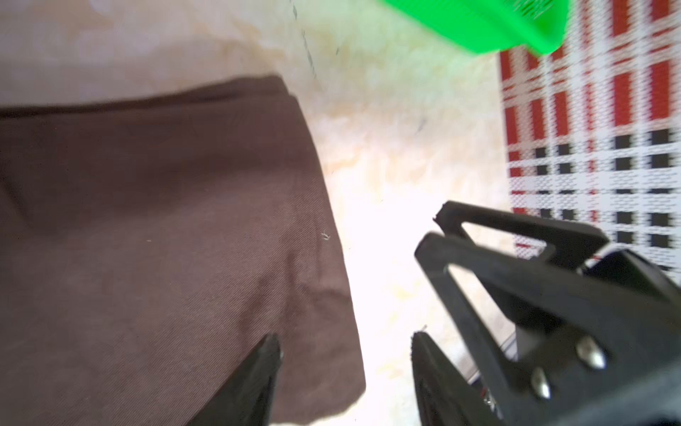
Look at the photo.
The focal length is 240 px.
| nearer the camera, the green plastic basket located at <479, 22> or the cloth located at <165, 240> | The cloth |
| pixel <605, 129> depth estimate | 36.7 cm |
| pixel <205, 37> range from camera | 19.6 cm |
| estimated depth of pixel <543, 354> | 9.5 cm |
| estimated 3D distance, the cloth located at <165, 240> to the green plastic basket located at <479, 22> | 37.7 cm |
